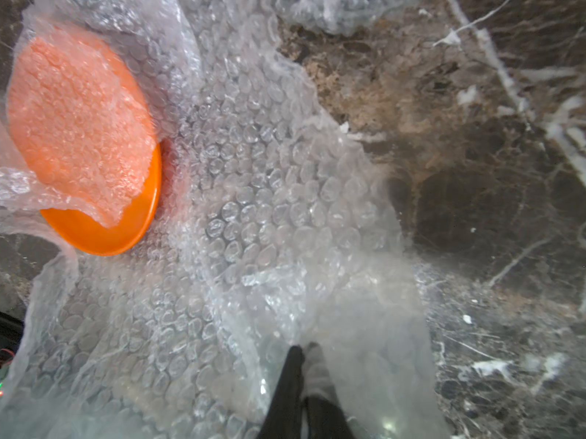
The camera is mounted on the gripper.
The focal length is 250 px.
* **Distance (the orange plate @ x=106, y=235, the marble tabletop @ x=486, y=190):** 10.3 inches.
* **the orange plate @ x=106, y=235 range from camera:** 8.0 inches.
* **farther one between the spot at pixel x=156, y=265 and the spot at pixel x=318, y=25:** The spot at pixel x=156, y=265.
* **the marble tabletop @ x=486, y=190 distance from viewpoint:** 4.8 inches.
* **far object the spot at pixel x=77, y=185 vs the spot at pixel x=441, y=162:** The spot at pixel x=77, y=185.
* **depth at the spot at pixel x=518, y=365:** 5.3 inches.
